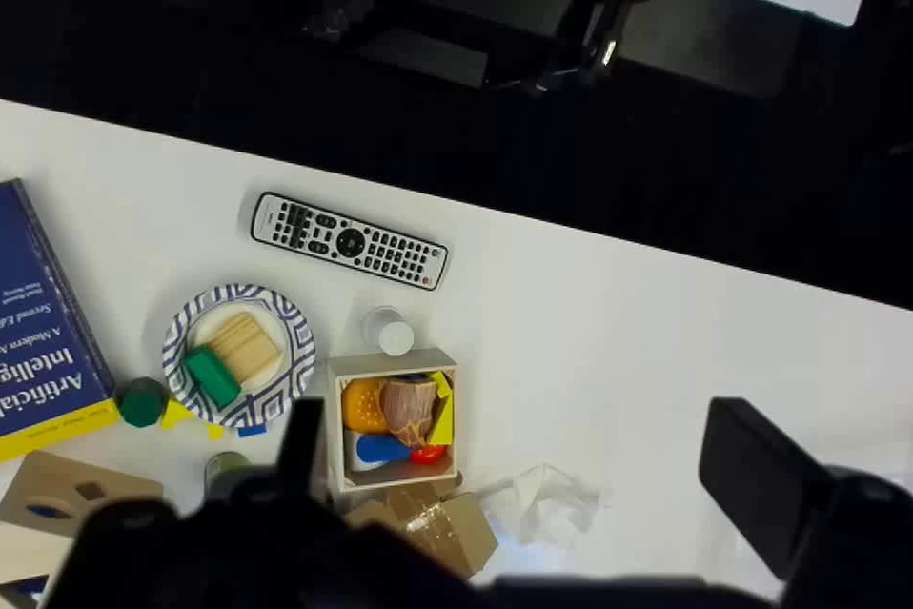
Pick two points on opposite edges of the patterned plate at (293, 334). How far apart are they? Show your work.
Real size ~ 15.5 cm
Opposite edges: (184, 408), (290, 300)
Size in the image = sqrt((290 - 184)**2 + (408 - 300)**2) = 151 px
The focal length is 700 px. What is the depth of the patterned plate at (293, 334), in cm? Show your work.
Distance = focal length * real size / size in the image = 700 * 15.5 / 151 = 71.9 cm
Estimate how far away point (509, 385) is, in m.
0.836
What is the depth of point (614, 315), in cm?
84.6
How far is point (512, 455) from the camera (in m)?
0.865
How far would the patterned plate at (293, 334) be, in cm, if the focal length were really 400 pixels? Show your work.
Distance = focal length * real size / size in the image = 400 * 15.5 / 151 = 41.1 cm
